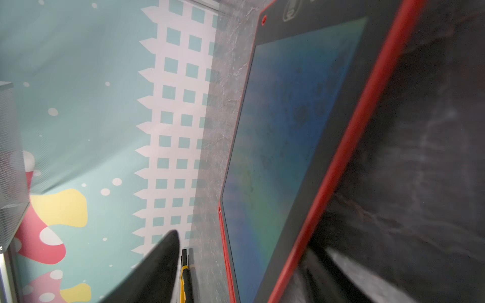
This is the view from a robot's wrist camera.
1. How far does the arm still need to advance before the fingertips are even with the tablet?
1.9 cm
2. quick check: the tablet left or right of the tool tip
right
